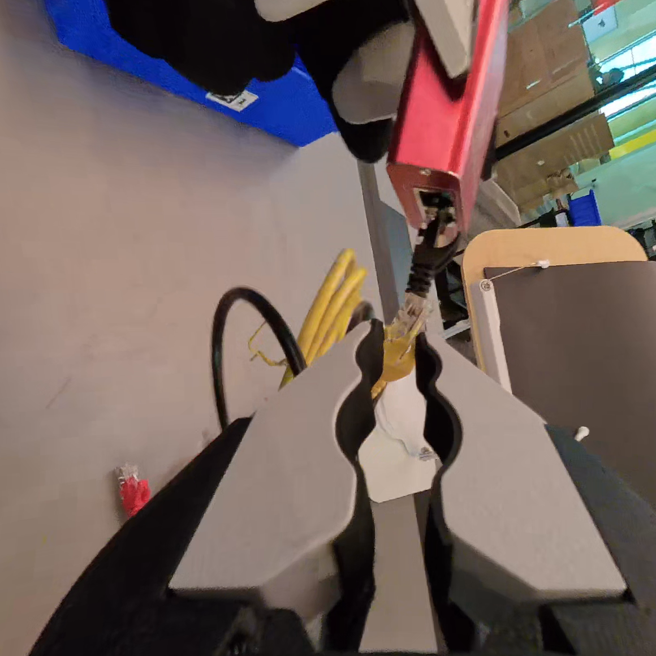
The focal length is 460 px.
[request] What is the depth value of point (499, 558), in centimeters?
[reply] Roughly 6.1 centimeters from the viewpoint.
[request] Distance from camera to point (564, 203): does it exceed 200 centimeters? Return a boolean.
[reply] True
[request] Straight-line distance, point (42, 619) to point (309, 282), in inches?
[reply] ~14.6 inches
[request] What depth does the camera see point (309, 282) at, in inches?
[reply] Approximately 21.1 inches.
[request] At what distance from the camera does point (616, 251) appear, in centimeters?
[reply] About 50.6 centimeters.
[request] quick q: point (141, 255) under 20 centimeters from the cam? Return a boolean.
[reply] False
